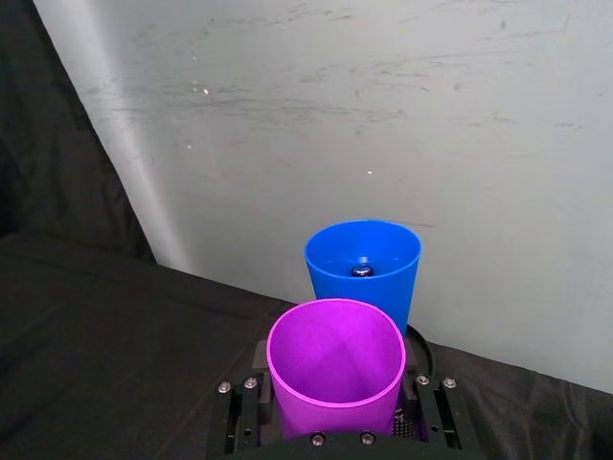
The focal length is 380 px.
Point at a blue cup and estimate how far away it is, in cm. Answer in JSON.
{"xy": [365, 261], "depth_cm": 23.6}
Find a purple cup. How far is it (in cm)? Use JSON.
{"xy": [329, 337], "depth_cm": 14.8}
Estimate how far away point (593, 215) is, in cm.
51.3
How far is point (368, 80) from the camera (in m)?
0.563
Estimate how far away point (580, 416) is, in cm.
28.7
